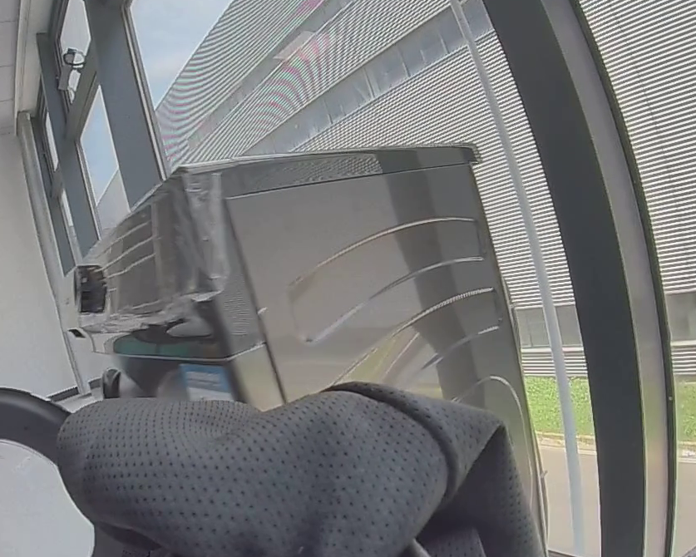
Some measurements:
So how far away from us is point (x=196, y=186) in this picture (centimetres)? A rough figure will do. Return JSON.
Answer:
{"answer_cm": 26}
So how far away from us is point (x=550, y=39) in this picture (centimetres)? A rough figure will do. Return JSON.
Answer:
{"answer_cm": 41}
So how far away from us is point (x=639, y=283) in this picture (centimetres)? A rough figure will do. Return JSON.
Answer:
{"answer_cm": 44}
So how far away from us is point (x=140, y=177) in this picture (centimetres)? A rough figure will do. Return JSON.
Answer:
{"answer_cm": 158}
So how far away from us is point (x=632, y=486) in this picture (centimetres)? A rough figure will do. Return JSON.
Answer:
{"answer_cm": 46}
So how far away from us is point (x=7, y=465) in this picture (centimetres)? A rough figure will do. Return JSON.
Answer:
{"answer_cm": 57}
